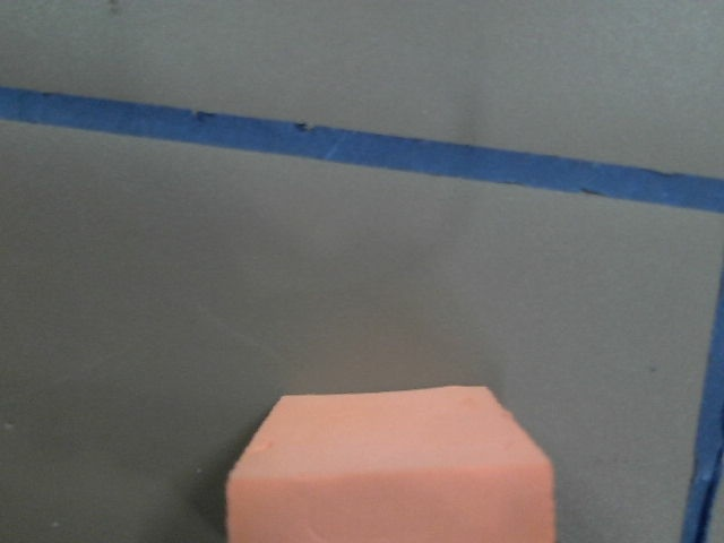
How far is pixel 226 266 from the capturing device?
0.518 ft

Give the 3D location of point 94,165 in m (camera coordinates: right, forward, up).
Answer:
(-0.080, 0.158, 0.033)

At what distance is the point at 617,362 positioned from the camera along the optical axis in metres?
0.16

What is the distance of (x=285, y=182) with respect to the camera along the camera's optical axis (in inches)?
6.19

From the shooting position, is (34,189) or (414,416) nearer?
(414,416)

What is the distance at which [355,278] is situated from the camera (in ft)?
0.52

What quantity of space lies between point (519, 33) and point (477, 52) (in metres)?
0.01

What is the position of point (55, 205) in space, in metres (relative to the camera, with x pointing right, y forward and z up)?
(-0.092, 0.158, 0.021)

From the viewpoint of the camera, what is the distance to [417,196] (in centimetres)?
15.7

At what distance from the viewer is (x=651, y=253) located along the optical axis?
0.514 ft

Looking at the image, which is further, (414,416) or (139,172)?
(139,172)

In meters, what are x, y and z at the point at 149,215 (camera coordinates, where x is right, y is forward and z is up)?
(-0.064, 0.158, 0.018)

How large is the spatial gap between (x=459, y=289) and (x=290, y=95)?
77 mm

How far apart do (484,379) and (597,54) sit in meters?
0.10

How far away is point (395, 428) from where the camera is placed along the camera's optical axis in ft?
0.41

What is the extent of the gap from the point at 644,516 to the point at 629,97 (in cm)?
12.6

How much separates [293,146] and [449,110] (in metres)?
0.05

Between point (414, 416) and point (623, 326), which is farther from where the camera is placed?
point (623, 326)

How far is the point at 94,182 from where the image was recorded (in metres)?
0.16

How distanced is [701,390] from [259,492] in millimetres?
135

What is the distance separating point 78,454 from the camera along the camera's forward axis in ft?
0.52
